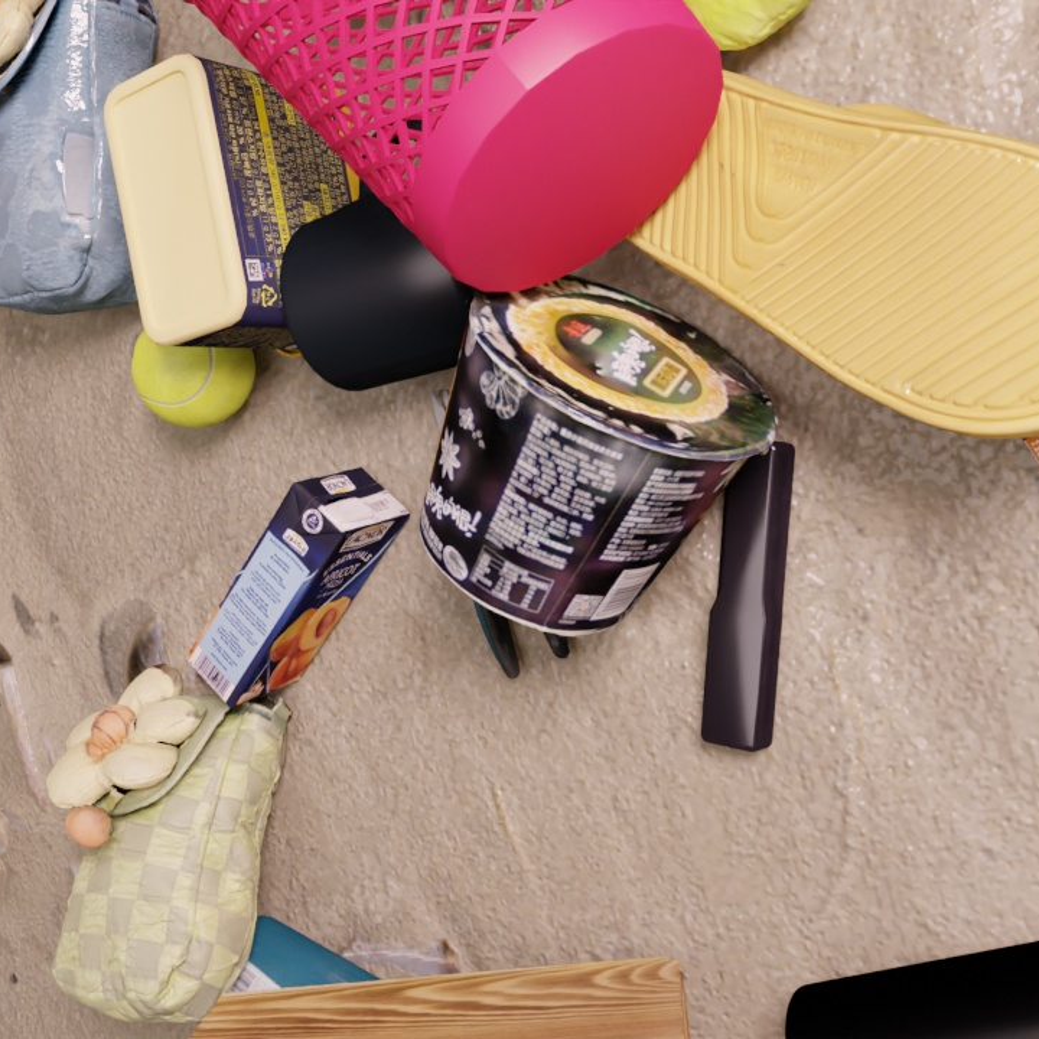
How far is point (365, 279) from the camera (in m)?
0.580
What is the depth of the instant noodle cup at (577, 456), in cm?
56.3
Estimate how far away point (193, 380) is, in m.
0.684
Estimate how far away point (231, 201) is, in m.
0.623
